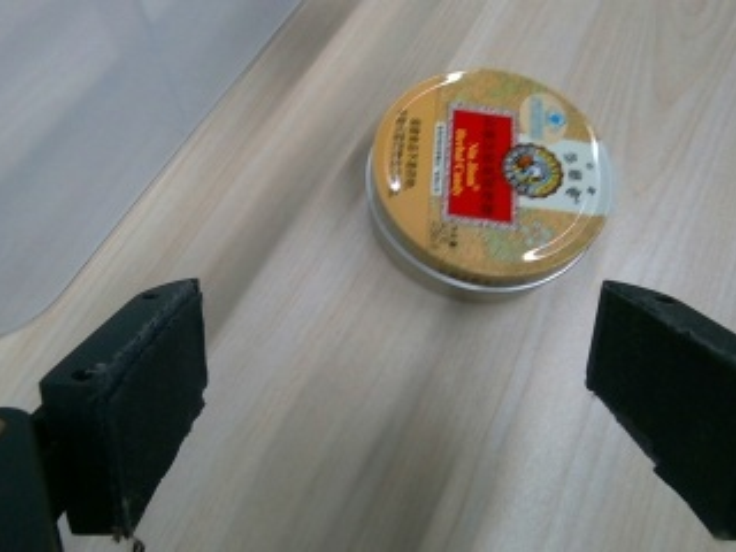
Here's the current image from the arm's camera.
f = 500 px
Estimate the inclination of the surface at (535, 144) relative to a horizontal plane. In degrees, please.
2

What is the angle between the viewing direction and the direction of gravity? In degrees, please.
21

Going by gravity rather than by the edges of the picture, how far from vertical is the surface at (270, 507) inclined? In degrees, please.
90

